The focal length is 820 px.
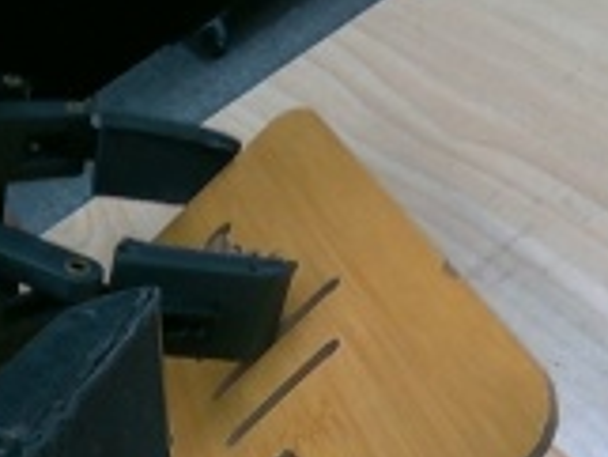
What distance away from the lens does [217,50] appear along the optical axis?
5.472 ft

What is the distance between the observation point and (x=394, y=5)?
0.35 meters

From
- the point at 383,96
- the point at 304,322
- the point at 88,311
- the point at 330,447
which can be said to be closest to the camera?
the point at 88,311

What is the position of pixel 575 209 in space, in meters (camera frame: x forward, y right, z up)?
(0.244, 0.083, 0.006)

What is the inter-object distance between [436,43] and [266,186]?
0.13 meters

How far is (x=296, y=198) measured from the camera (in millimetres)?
216

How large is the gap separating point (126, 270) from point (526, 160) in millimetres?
147

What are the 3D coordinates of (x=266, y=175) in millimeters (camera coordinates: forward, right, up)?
(231, -10, 14)

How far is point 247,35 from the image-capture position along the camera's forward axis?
1.67 metres

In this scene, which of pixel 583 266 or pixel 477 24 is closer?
pixel 583 266

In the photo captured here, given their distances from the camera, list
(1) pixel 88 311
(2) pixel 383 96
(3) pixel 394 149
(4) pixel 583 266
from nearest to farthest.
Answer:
(1) pixel 88 311
(4) pixel 583 266
(3) pixel 394 149
(2) pixel 383 96

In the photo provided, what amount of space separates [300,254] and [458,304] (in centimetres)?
5.1

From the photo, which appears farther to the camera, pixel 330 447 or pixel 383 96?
pixel 383 96

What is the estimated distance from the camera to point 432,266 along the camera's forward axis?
0.17 metres

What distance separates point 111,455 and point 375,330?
0.325 feet

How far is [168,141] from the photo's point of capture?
24.6 centimetres

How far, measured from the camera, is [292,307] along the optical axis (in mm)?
194

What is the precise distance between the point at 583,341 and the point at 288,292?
0.266 feet

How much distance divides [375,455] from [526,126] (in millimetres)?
155

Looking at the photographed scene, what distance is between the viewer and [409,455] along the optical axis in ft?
0.50

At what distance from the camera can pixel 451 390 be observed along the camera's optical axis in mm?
154

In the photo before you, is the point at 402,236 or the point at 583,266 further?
the point at 583,266

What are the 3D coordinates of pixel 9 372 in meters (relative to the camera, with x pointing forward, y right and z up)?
(0.079, -0.027, -0.014)
